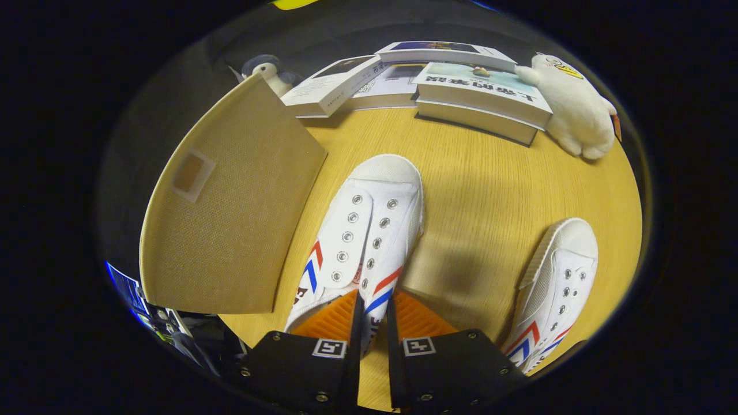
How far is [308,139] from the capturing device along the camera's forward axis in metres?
0.202

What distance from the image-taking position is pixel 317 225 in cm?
21.3

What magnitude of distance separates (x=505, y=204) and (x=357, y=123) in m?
0.242

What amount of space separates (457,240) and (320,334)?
5.43 inches

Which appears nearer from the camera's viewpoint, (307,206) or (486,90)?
(486,90)

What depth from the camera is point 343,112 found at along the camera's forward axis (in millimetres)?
286

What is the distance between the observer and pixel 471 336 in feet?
0.209

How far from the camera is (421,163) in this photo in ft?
0.651

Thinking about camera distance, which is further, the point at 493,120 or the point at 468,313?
the point at 493,120

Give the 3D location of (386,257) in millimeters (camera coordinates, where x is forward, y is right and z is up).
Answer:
(122, 7, -32)

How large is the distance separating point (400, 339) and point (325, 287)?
0.258ft

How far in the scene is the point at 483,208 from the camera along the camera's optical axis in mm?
159

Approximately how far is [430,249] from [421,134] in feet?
0.530

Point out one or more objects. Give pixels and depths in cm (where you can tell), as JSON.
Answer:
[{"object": "tan fabric storage box", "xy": [230, 213], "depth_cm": 12.6}, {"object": "wooden table", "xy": [490, 184], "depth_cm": 16.4}, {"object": "white plush toy", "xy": [576, 112]}, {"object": "small penguin toy", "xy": [266, 70]}, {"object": "white canvas shoe", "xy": [369, 225]}]

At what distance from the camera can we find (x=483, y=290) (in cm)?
13.3

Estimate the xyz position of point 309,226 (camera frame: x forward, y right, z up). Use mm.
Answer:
(216, -79, -15)

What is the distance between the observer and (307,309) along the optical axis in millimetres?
124

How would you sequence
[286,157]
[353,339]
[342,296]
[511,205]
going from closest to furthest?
[353,339] < [342,296] < [511,205] < [286,157]
